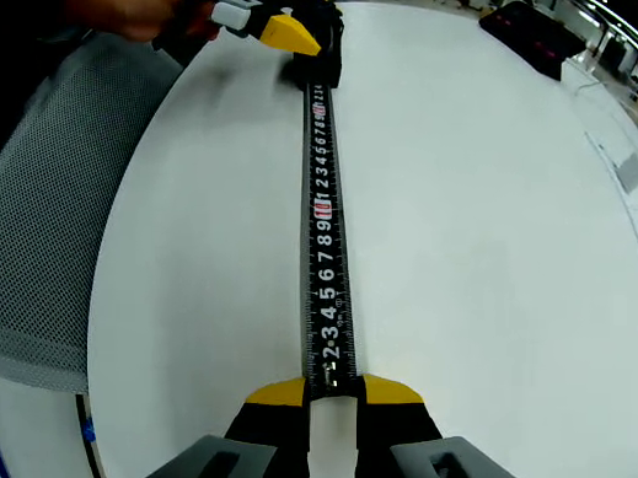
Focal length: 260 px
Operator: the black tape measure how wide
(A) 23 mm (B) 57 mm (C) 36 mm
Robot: A
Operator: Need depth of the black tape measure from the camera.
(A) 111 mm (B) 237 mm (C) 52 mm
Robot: A
